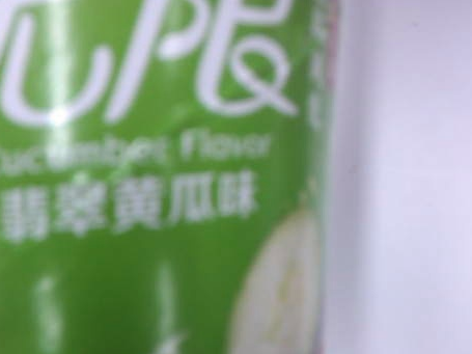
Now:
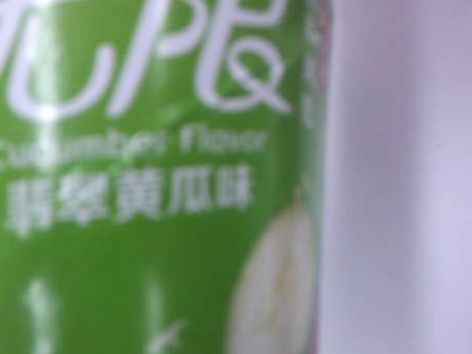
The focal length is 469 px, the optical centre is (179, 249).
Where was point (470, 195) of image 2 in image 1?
[443, 79]
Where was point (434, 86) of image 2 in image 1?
out of view
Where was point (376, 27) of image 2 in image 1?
out of view
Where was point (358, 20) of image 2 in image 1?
out of view
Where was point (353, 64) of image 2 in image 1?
out of view
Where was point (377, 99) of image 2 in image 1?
out of view
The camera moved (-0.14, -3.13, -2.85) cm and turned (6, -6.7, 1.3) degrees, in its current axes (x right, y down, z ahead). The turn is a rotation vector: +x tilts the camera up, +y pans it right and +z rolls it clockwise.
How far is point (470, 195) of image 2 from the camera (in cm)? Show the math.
In image 1: (443, 79)
Lens distortion: small
Corrected for the turn = (443, 79) rotated by (-6, 6.7, -1.3) degrees = (506, 115)
Disparity in y = 115 - 195 = -80 px
Pixels from centre = 115 - 249 = -134 px
Depth = (focal length · move down - pixels from centre · move ahead) / disparity = (469 · (-3.13) - (-134) · (-2.85)) / (-80) = (-1467.97 - 381.9) / (-80) = -1849.87 / (-80) = 23.1 cm
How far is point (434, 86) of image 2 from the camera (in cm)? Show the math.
In image 1: out of view, so can't triangulate
Estimated depth ≈ 24.8 cm
